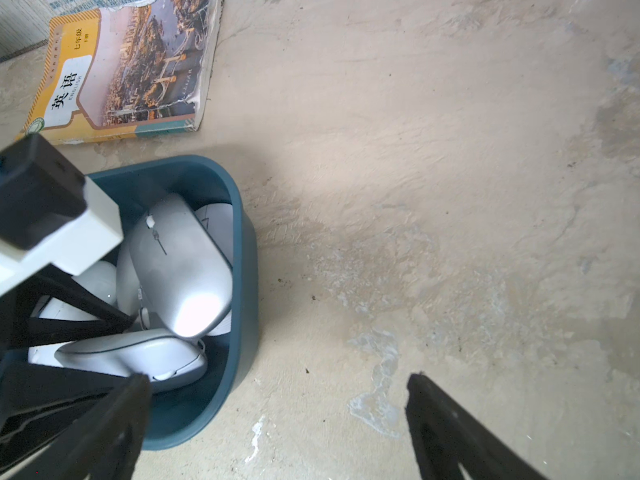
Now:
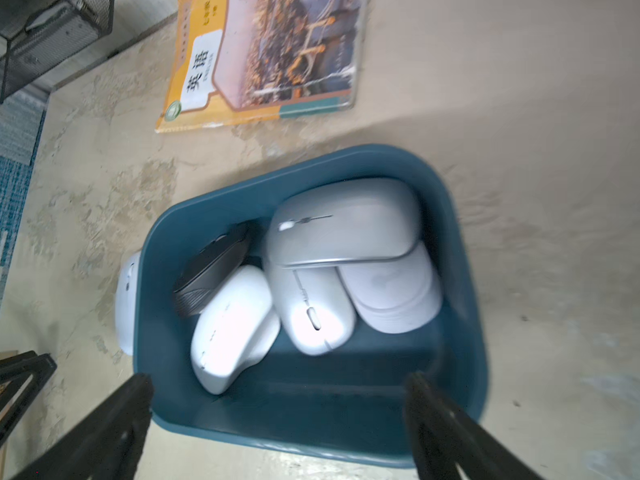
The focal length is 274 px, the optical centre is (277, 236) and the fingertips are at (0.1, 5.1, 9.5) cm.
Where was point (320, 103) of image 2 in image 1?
[170, 124]
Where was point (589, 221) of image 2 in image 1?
[353, 217]
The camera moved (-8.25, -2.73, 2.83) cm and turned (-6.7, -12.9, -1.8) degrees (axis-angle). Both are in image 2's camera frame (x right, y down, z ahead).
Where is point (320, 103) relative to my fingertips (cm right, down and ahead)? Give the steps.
Match in image 1: (170, 124)
Lens distortion: small
With the camera's turn undone = (170, 124) rotated by (6.7, 12.9, 1.8) degrees = (237, 90)
Disparity in x = 237 - 320 = -83 px
Pixels from centre = 237 - 277 = -40 px
Depth = (focal length * move right - pixels from centre * move ahead) / disparity = (274 * (-8.25) - (-40) * 2.83) / (-83) = (-2260.5 - (-113.2)) / (-83) = -2147.3 / (-83) = 25.9 cm
Right of the camera ~ 4.0 cm
Down from the camera ~ -11.8 cm
Offset = (right, down, depth) - fingertips = (4.0, -11.8, 25.9) - (0.1, 5.1, 9.5) = (3.9, -16.9, 16.4) cm
Between the fingers? no
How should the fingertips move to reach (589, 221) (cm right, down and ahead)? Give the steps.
Match in image 1: (353, 217)
Lens distortion: small
With the camera's turn undone = (353, 217) rotated by (6.7, 12.9, 1.8) degrees = (428, 185)
Disparity in x = 428 - 589 = -161 px
Pixels from centre = 428 - 277 = 151 px
Depth = (focal length * move right - pixels from centre * move ahead) / disparity = (274 * (-8.25) - 151 * 2.83) / (-161) = (-2260.5 - 427.33) / (-161) = -2687.83 / (-161) = 16.7 cm
Right of the camera = (x - centre x) * depth / focal length = (589 - 277) * 16.7 / 274 = 19.0 cm
Down from the camera = (y - centre y) * depth / focal length = (221 - 236) * 16.7 / 274 = -0.9 cm
Offset = (right, down, depth) - fingertips = (19.0, -0.9, 16.7) - (0.1, 5.1, 9.5) = (18.9, -6.0, 7.2) cm
Between the fingers? no
